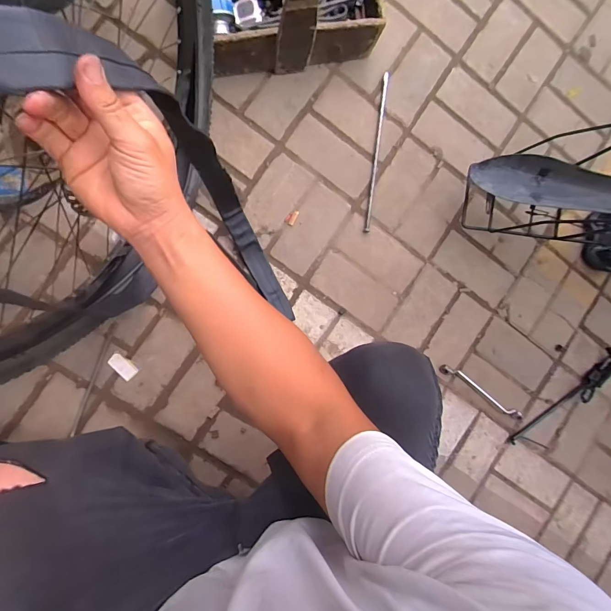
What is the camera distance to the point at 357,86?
749 millimetres

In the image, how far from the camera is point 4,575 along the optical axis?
0.30 meters

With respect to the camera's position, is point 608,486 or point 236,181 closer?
point 236,181

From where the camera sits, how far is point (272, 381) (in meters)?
0.32

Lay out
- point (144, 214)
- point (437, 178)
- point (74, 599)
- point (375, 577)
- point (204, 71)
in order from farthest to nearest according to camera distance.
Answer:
1. point (437, 178)
2. point (204, 71)
3. point (74, 599)
4. point (144, 214)
5. point (375, 577)

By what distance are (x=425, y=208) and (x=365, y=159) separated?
16.4 centimetres

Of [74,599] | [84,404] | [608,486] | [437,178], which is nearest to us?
[74,599]

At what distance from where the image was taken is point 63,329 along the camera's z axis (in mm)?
524

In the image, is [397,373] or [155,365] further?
[155,365]

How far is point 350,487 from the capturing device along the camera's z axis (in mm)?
273

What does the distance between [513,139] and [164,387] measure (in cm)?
89.2

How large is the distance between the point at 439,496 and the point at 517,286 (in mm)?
673

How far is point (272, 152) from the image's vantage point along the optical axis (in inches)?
28.66

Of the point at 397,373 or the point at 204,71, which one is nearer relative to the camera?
the point at 397,373

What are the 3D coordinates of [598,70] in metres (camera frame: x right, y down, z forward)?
(0.660, -0.530, 0.815)

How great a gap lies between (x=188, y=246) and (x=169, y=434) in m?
0.54

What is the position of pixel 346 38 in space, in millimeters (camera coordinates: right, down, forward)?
(76, -498, 675)

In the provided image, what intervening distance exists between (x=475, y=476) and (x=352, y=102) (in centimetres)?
85.1

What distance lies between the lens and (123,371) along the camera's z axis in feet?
2.27

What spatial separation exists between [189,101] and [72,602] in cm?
68.0

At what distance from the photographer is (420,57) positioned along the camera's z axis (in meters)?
0.76

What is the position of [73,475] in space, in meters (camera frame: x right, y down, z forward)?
(-0.233, 0.170, 0.362)

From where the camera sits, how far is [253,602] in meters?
0.24
